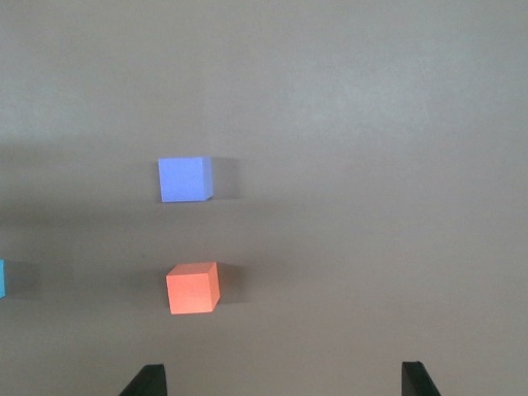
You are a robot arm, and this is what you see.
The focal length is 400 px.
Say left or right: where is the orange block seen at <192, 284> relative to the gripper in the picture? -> left
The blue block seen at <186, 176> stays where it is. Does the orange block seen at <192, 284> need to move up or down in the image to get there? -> up
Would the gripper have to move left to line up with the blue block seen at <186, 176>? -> yes
